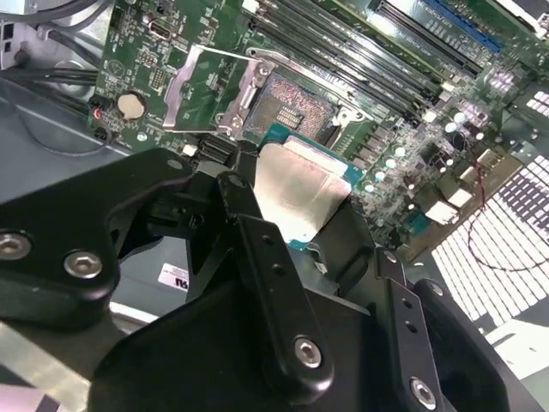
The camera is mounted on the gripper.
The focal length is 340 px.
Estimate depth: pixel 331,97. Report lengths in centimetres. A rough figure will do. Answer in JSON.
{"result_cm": 26}
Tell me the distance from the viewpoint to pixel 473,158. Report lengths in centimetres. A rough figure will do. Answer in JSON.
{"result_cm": 28}
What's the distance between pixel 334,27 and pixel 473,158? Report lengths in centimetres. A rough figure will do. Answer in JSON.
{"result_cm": 15}
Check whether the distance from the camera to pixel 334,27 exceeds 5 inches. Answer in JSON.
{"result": true}
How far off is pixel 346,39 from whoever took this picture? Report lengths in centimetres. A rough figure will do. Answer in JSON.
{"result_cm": 23}
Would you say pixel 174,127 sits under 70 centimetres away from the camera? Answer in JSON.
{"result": true}
